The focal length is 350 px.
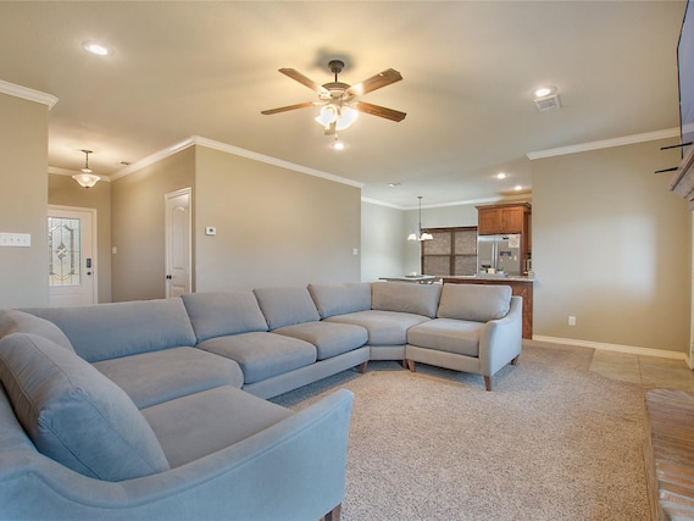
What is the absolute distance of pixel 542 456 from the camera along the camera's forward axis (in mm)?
2002

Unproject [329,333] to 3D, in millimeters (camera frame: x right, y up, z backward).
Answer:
(-153, -642, -3094)

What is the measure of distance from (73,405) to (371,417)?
2.00m

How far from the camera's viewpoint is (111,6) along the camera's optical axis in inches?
82.1

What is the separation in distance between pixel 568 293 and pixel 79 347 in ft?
16.9

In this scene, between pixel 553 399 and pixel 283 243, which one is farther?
pixel 283 243

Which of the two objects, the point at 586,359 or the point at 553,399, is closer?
the point at 553,399

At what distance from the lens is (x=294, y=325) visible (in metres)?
3.43

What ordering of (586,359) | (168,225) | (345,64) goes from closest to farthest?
1. (345,64)
2. (586,359)
3. (168,225)

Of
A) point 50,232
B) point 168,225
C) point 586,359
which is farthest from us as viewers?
point 50,232

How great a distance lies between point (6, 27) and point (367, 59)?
2.40 meters

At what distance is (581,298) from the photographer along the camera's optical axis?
4.55m

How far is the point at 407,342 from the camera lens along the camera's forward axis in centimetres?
346

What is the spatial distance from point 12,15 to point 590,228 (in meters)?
5.77

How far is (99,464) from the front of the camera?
810mm

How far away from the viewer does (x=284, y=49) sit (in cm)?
250

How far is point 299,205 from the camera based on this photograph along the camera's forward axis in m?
5.68

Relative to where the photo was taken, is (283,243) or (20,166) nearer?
(20,166)

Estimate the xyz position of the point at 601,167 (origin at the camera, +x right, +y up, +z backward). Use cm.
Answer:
(317, 115, -444)

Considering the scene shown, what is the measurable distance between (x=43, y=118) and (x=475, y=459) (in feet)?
14.7

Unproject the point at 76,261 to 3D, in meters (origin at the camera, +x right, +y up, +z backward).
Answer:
(-4.68, -0.02, -6.02)

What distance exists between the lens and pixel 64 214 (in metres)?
5.86

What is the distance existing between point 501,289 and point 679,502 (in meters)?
2.72
